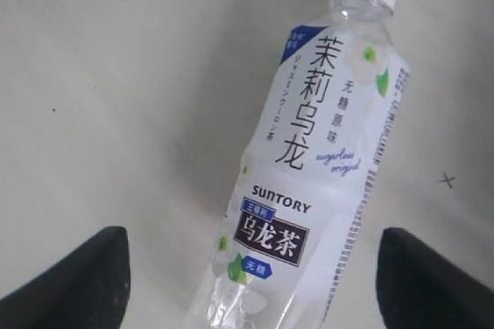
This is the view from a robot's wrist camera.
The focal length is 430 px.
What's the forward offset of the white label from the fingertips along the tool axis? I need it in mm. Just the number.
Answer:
61
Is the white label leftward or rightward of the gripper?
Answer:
right
